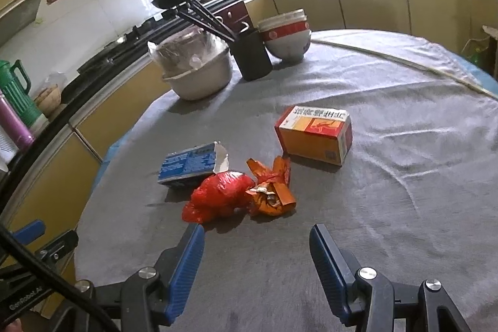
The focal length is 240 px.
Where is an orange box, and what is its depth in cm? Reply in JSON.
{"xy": [319, 134], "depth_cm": 24.9}
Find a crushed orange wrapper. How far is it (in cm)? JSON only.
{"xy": [272, 198], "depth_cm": 24.7}
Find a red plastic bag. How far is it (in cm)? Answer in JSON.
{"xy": [222, 193], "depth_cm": 23.6}
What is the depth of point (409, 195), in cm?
20.7
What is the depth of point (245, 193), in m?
0.243
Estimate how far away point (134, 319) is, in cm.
5.5
